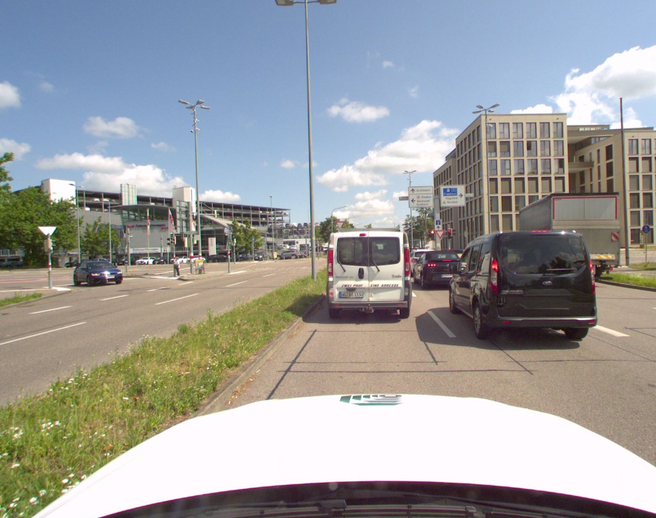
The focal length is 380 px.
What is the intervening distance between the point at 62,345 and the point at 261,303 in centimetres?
434

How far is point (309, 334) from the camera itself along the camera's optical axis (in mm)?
7201

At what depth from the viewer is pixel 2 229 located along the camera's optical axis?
2255 inches

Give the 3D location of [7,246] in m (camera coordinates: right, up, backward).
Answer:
(-46.18, 1.94, -60.58)

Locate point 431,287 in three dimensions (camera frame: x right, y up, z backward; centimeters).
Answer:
(420, -113, -1479)

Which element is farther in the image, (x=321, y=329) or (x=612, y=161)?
(x=612, y=161)

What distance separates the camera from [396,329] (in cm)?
731

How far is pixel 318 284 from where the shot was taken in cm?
1411

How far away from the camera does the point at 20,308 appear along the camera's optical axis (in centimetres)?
1460

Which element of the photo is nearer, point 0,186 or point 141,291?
point 141,291

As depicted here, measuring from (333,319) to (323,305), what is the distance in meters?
2.18

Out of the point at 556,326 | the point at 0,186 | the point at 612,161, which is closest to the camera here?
the point at 556,326

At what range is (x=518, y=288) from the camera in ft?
18.4

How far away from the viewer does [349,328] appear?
7534mm

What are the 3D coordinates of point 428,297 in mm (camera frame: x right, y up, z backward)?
(3271, -1221, -11956)

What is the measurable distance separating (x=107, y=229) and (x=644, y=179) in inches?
3843

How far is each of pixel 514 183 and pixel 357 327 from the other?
73.2m

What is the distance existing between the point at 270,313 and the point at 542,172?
76296 millimetres

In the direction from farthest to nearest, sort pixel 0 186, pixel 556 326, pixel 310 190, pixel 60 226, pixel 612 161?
pixel 612 161
pixel 60 226
pixel 0 186
pixel 310 190
pixel 556 326

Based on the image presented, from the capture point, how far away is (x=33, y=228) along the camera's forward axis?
59.9 meters

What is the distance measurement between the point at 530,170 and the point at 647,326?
73717mm

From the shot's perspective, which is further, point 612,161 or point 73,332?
point 612,161

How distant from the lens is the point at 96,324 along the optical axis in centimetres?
955
